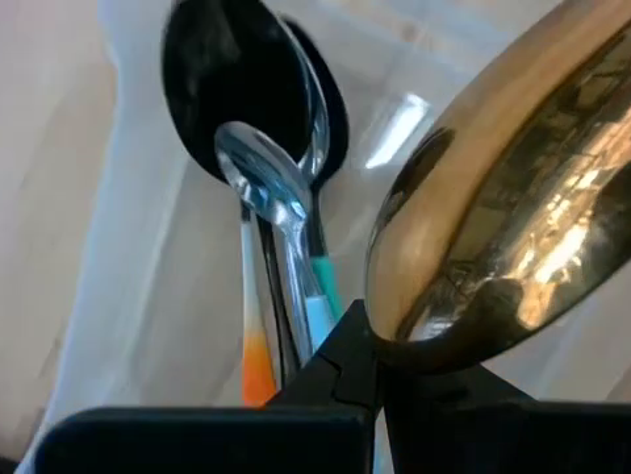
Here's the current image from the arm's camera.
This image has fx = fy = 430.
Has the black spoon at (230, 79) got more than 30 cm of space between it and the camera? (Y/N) N
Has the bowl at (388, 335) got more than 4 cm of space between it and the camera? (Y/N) Y
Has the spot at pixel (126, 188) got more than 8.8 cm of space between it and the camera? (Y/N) Y
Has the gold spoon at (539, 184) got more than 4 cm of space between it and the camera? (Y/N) Y
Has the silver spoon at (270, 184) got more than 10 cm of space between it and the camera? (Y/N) Y
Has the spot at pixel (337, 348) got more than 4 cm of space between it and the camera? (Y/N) Y
